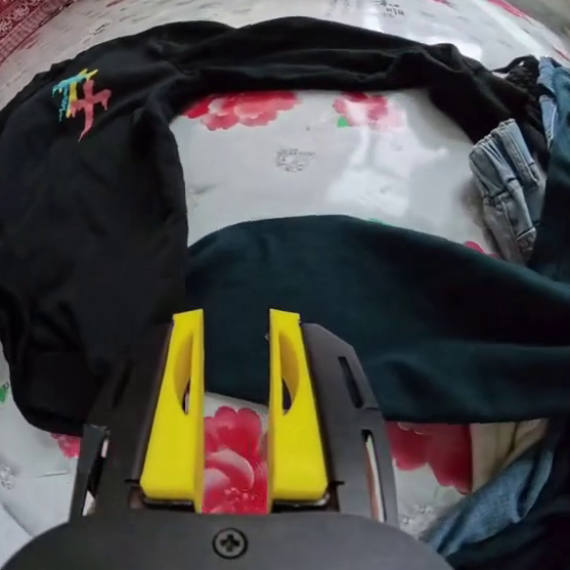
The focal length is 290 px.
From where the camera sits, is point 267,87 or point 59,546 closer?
point 59,546

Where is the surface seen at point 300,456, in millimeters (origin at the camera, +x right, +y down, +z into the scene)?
(5, 41, 62)

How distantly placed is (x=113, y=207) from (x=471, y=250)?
12.77 inches

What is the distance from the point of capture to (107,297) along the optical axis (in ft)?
0.721

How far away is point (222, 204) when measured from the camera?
267 millimetres

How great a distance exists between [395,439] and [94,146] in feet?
1.495

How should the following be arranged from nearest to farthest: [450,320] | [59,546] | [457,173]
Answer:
[59,546] < [450,320] < [457,173]

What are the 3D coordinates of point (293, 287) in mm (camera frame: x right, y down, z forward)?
(7, 1, 232)

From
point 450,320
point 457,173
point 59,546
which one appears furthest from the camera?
point 457,173

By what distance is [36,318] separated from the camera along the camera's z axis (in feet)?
0.692

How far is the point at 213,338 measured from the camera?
221 millimetres

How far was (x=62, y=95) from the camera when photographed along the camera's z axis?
0.316m

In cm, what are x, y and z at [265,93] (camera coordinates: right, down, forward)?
(-1.3, -24.2, 32.4)

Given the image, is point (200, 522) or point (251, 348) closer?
point (200, 522)

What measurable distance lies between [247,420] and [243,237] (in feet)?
0.495

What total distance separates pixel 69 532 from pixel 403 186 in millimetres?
323

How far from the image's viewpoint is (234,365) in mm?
213

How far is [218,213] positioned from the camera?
0.864ft

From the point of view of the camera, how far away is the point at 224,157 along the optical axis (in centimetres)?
28.8

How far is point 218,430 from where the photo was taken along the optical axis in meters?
0.197

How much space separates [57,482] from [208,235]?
0.279 meters

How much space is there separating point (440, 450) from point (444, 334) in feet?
0.299

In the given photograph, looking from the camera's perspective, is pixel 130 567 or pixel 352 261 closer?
pixel 130 567
